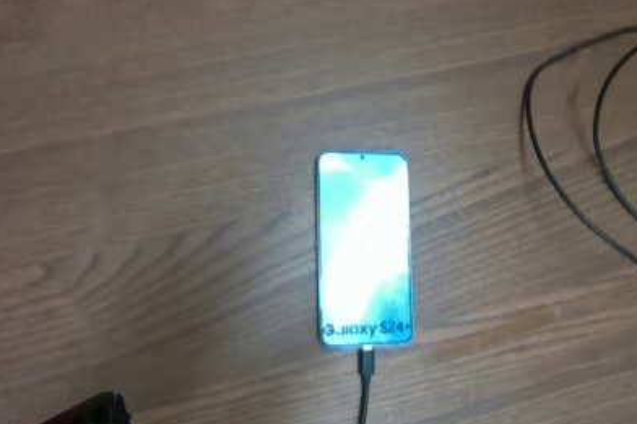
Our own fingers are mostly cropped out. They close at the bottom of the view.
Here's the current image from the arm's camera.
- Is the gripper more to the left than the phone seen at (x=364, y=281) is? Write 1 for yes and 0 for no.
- 0
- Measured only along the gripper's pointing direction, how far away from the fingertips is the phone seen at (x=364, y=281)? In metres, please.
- Still 0.295 metres.
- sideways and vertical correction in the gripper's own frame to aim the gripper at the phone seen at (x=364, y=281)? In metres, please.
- It's 0.018 metres left and 0.149 metres down in the gripper's frame.
